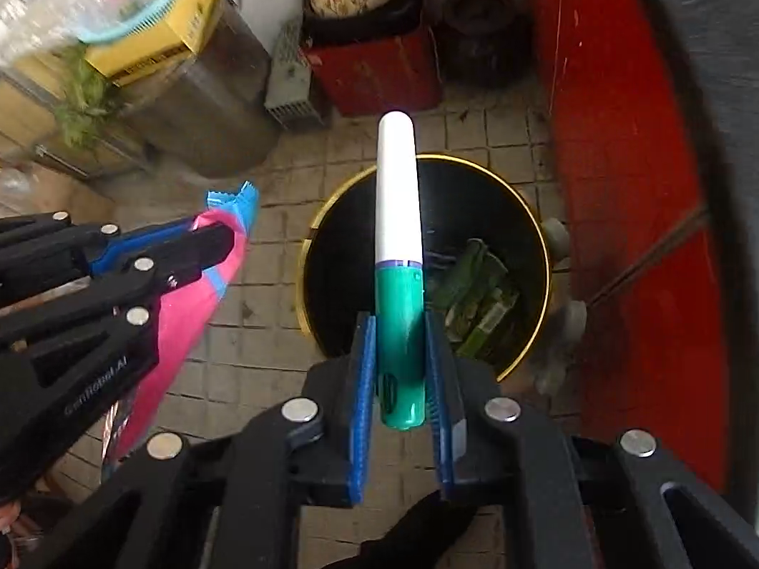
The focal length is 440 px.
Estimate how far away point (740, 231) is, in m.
0.11
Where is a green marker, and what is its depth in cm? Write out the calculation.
Position in the image: (396, 198)
Opposite edges: (375, 271), (422, 270)
Apparent size = sqrt((422 - 375)^2 + (271 - 270)^2) = 47 px
True size ≈ 1.4 cm
Depth = focal length * true size / apparent size = 440 * 1.4 / 47 = 13.1 cm
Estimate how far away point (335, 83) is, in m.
0.98
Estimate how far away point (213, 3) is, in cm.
82.0
